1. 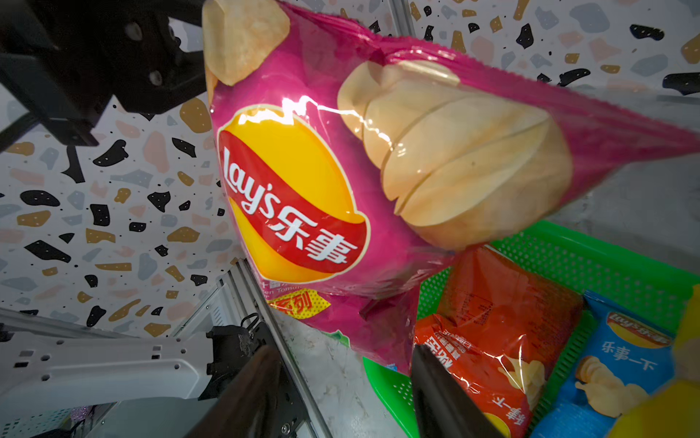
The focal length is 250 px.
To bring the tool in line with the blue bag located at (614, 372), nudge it right.
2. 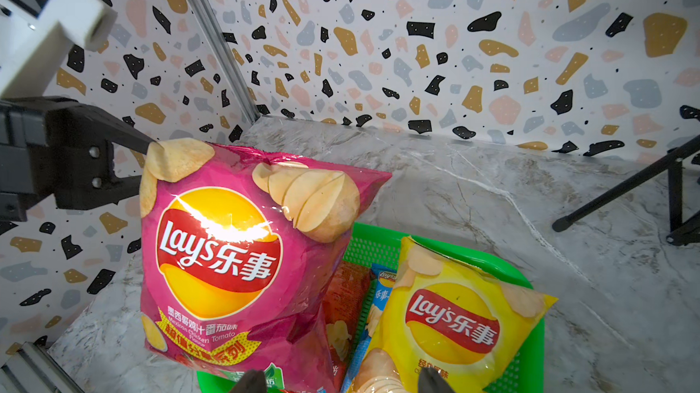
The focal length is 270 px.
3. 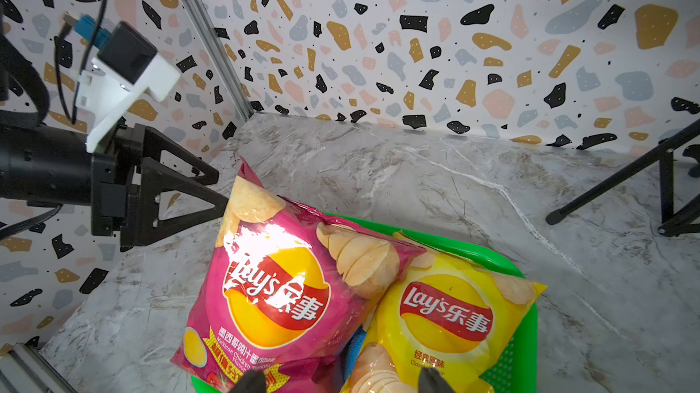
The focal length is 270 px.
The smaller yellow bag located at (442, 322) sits 18 cm from the gripper's fingertips.
